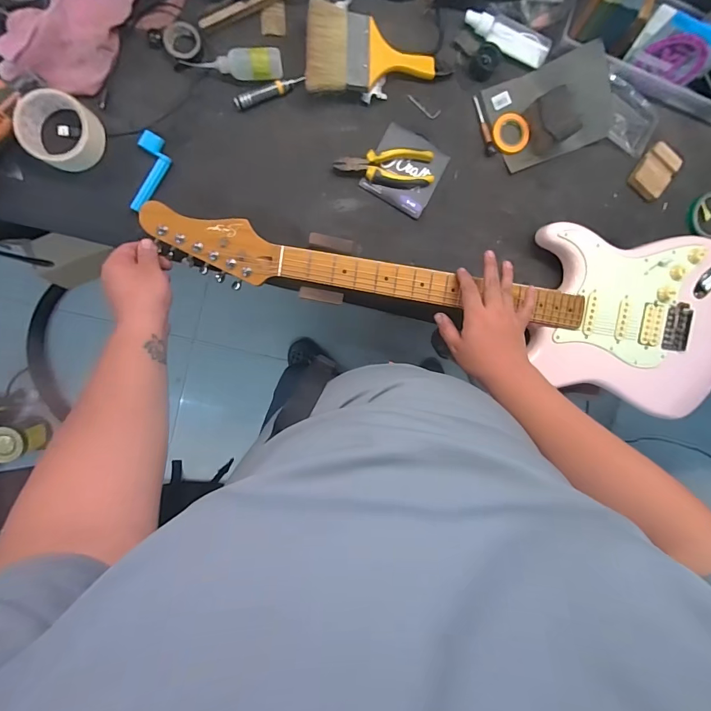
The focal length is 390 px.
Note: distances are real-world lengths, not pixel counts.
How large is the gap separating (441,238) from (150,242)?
16.82 inches

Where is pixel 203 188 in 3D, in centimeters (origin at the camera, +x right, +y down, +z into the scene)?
(-22.1, -25.0, 58.0)

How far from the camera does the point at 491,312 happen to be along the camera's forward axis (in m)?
0.51

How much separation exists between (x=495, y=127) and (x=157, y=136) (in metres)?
0.51

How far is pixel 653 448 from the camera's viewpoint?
125.0cm

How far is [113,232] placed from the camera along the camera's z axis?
58.3 centimetres

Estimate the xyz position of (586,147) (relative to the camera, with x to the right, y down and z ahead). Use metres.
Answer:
(0.390, -0.352, 0.607)

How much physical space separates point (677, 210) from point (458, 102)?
0.44 m

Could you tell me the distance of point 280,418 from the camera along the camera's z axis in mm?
364

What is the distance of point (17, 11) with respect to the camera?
514 mm

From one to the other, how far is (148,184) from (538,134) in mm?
604

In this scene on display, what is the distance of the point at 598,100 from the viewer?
1.924ft

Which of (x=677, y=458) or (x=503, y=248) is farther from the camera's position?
(x=677, y=458)

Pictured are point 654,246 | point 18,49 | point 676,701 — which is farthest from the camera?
point 654,246

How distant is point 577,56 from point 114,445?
32.33 inches

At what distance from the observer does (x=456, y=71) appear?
0.59 meters

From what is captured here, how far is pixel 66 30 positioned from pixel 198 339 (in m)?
0.91

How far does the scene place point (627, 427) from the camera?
133.9 cm

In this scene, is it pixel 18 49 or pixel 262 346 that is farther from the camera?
pixel 262 346

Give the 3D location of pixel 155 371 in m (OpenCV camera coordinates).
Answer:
(-0.224, 0.016, 0.455)

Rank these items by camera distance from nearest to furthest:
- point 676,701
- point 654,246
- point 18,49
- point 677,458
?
1. point 676,701
2. point 18,49
3. point 654,246
4. point 677,458

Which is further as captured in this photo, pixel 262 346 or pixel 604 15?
pixel 262 346

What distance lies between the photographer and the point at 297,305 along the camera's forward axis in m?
1.35
